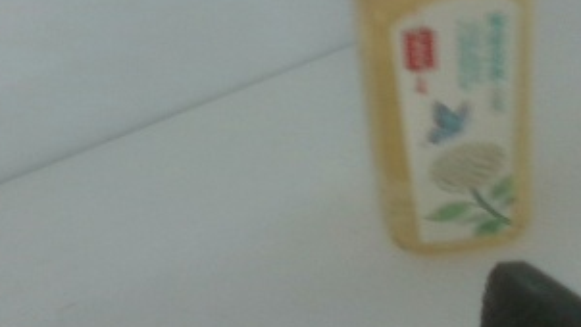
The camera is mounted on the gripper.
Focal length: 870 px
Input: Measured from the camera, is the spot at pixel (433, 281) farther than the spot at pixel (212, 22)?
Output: no
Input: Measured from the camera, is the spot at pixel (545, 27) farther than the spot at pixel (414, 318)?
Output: yes
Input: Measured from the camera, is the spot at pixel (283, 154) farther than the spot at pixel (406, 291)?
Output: yes
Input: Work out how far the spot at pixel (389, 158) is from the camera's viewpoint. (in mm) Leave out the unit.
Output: 355
